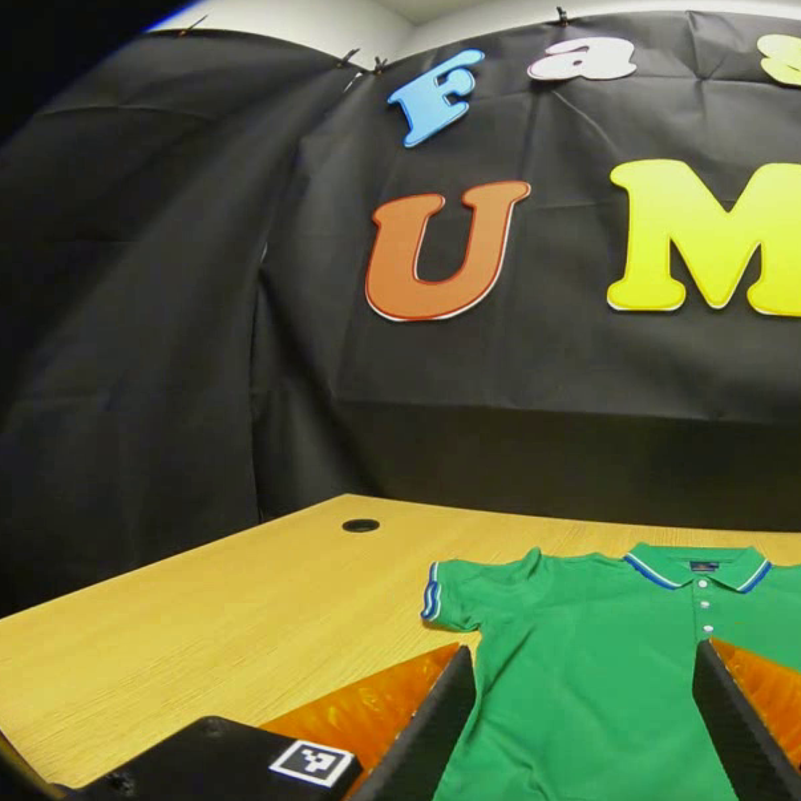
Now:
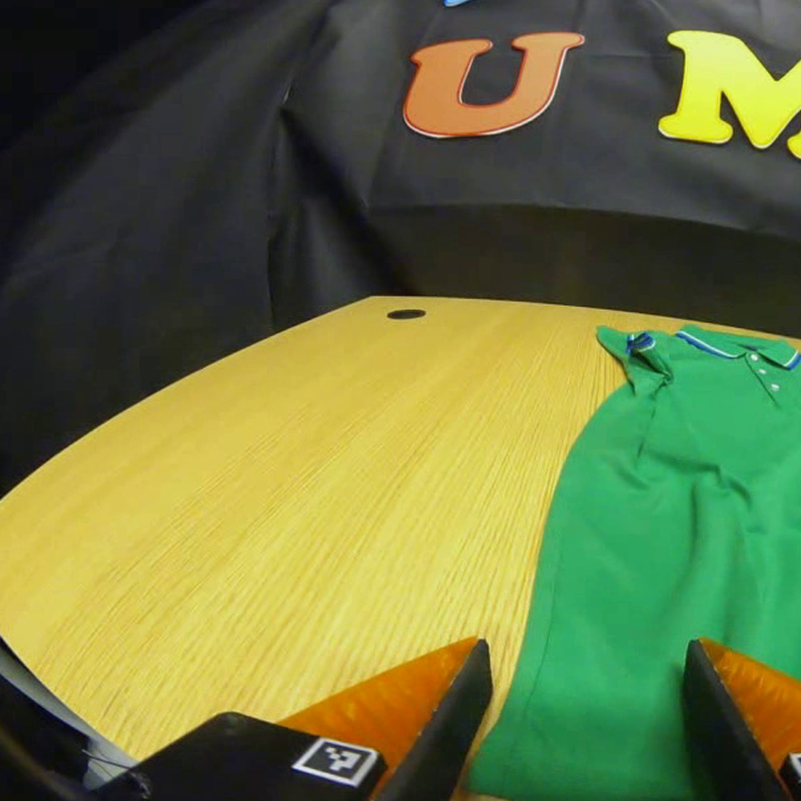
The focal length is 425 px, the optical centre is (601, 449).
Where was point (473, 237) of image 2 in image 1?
[432, 439]
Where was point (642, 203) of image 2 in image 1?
[594, 401]
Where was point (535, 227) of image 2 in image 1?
[490, 431]
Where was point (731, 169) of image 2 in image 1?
[687, 342]
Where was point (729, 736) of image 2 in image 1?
on the gripper
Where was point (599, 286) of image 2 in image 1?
[558, 494]
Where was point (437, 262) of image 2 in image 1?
[402, 462]
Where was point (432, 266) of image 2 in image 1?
[398, 468]
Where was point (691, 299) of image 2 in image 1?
[657, 504]
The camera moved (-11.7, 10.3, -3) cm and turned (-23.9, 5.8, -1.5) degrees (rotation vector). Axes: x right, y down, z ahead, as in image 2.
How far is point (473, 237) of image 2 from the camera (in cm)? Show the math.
Match in image 1: (432, 439)
Lens distortion: too large to triangulate
Depth by eye ≈ 55.8 cm
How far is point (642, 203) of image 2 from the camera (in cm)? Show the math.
Match in image 1: (594, 401)
Lens distortion: too large to triangulate
Depth by eye ≈ 51.8 cm
